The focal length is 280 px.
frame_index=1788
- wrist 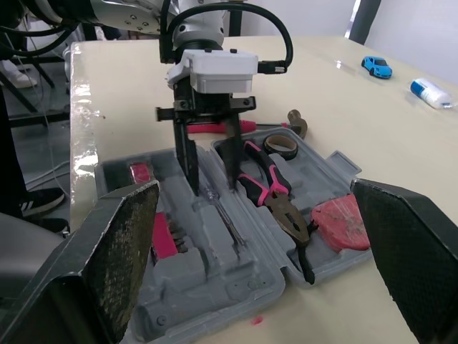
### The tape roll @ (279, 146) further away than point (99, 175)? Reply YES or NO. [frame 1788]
YES

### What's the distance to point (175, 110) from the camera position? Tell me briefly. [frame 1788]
Roughly 25.1 centimeters from the viewpoint.

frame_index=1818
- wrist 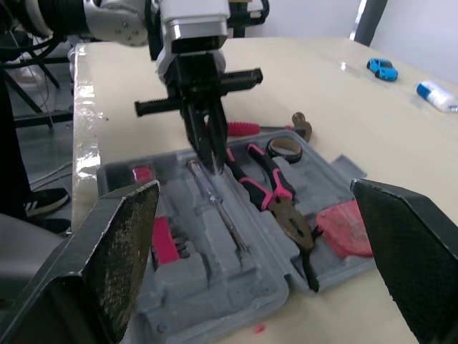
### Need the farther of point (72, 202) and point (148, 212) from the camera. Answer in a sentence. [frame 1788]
Point (72, 202), it's more distant.

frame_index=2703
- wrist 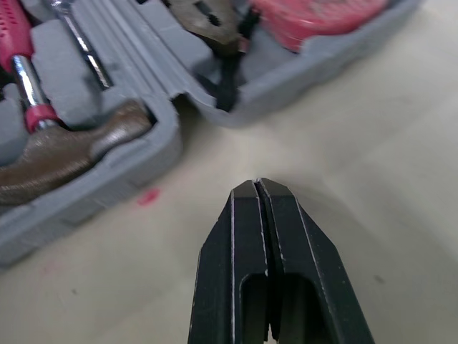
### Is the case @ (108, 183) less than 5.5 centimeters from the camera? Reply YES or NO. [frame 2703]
NO

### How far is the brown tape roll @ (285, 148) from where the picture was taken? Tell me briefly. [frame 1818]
Roughly 35.7 centimeters from the viewpoint.

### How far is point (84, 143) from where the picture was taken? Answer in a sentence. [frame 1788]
Point (84, 143) sits about 36.0 centimeters away.

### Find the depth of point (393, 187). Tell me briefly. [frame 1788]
Roughly 8.3 centimeters.

